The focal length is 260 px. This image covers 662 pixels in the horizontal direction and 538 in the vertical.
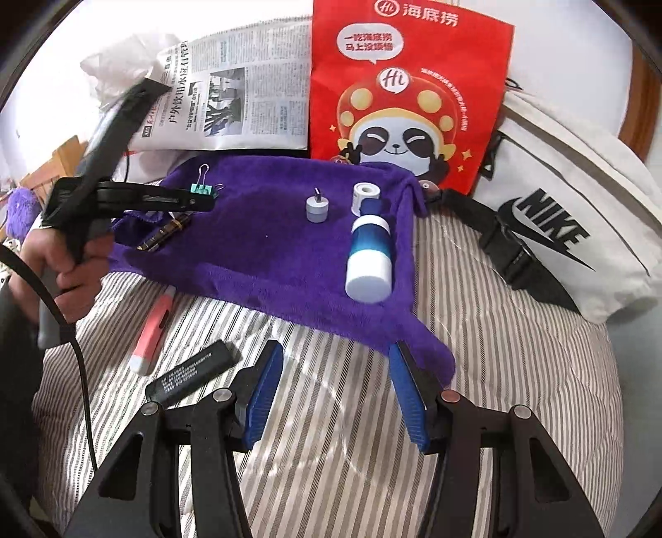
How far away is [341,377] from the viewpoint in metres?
0.17

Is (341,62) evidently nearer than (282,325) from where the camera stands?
No

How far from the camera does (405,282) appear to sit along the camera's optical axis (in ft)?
0.60

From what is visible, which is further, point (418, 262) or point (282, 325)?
point (418, 262)

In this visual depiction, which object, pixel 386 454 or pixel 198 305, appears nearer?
pixel 386 454

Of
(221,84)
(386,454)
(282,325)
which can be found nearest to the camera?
(386,454)

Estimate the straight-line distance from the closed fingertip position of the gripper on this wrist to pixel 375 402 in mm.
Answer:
61

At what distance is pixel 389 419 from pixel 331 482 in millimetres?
58

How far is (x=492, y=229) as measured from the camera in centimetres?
24.6

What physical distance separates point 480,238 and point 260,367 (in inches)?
11.13

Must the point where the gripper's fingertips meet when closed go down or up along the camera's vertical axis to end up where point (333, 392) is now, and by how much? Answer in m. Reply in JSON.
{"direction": "down", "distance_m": 0.040}

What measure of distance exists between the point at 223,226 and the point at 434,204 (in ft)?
0.84

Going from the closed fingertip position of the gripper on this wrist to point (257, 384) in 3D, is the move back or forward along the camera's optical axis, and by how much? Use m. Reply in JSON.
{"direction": "back", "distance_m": 0.047}

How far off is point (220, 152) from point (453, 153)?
1.062 ft

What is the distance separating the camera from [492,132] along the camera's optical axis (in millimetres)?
228

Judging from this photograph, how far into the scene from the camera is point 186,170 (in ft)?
1.01

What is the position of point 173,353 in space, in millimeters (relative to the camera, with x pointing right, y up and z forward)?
(-133, -59, 172)

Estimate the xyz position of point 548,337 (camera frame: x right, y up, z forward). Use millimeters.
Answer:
(221, -59, 192)

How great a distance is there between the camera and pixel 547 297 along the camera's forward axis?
0.22 m

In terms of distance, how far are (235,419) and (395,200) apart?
274 millimetres

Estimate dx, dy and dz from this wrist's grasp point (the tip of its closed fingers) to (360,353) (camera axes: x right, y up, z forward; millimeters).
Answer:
(17, -17, 54)

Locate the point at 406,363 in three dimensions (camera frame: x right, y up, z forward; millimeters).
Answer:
(28, -33, 97)

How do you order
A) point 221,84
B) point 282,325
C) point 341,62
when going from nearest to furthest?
point 282,325
point 341,62
point 221,84

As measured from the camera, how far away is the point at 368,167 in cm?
29.5

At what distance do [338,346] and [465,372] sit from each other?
10.4cm

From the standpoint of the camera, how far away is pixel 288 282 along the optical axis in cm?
21.8

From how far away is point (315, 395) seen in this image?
0.16 meters
